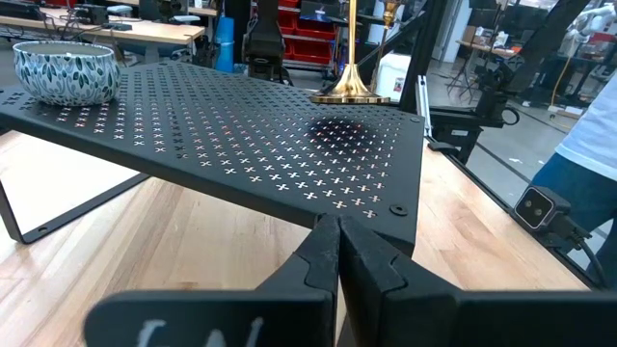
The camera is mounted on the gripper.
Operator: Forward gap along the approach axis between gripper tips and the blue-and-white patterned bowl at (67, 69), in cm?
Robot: 12.2 cm.
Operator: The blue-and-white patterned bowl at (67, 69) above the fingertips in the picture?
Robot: Yes.
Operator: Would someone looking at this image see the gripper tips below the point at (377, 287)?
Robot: No.
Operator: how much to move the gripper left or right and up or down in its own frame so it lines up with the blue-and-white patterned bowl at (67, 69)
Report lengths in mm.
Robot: You'd move 175 mm left and 52 mm up.
